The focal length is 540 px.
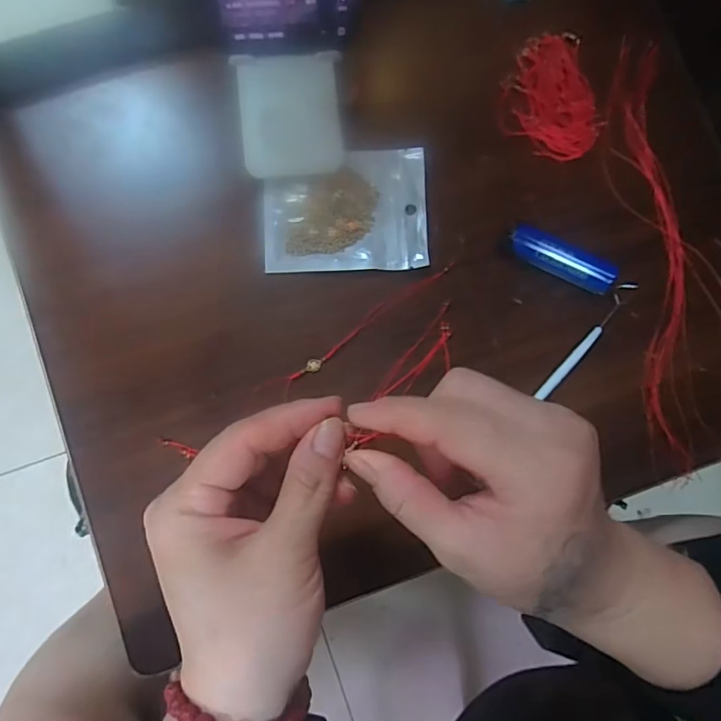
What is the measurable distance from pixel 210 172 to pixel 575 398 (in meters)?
0.288

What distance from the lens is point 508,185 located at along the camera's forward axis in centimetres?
37.3

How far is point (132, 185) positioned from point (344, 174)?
143 millimetres

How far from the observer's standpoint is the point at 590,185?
375 millimetres

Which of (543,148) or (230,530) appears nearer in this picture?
(230,530)

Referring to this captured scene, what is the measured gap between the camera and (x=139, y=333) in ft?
1.135

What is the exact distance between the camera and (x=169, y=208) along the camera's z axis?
0.361 m

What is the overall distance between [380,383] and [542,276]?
132 millimetres

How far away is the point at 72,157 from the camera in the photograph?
34.3 cm

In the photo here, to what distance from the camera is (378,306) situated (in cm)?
35.6

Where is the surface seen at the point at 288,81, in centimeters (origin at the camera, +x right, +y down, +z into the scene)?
(-4.9, -18.7, 35.9)

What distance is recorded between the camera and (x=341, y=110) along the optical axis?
1.206ft

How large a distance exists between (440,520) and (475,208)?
0.231m

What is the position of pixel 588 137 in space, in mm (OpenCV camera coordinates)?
(154, -153, 376)

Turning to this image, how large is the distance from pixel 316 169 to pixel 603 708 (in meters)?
0.402

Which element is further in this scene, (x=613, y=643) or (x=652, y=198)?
(x=652, y=198)

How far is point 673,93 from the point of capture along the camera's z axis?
40.3cm

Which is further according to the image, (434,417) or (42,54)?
(42,54)

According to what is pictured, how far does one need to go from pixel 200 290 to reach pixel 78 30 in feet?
0.640

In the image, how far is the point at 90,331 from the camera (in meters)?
0.335

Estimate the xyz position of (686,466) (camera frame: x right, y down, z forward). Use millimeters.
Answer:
(209, 69, 358)
